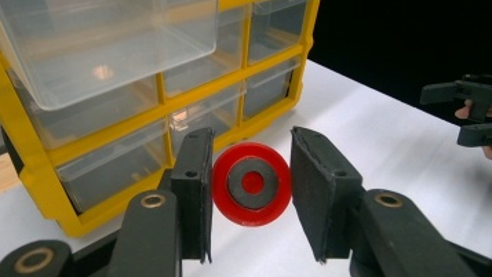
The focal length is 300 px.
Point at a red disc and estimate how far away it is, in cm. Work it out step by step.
Position in the image: (247, 217)
Opposite edges: (251, 142), (251, 225)
Apparent size = 225 − 142 = 83 px
Physical size ≈ 2.4 cm
Distance = focal length × physical size / apparent size = 300 × 2.4 / 83 = 8.7 cm
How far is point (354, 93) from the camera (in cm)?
57.3
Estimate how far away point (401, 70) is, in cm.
98.5
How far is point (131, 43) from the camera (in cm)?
16.4
